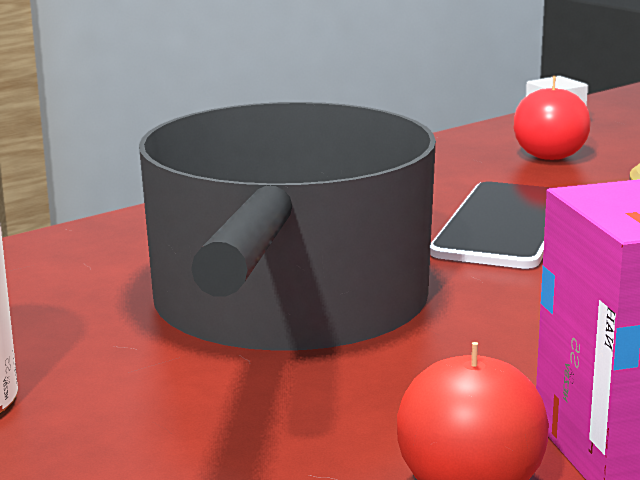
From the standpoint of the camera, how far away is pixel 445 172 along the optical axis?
0.98m

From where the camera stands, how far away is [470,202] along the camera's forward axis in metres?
0.89

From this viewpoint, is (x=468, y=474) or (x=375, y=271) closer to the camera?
(x=468, y=474)

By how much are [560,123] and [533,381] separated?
0.37 meters

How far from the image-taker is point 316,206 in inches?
26.00

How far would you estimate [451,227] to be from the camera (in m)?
0.84

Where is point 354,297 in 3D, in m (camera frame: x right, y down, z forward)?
(0.019, 0.031, 0.687)

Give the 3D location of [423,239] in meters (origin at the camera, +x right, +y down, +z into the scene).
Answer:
(0.058, 0.000, 0.719)

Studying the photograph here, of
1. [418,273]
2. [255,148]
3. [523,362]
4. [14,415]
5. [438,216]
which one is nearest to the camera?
[14,415]

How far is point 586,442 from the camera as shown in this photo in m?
0.56

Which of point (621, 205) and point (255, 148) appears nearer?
point (621, 205)

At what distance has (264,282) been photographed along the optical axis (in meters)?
0.68

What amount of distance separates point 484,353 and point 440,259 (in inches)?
5.38

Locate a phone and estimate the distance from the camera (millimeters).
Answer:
(496, 227), 843 millimeters

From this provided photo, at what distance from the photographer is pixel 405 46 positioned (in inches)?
123.75

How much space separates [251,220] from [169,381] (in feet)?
0.47

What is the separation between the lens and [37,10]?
2.89m

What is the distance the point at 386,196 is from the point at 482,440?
195 millimetres
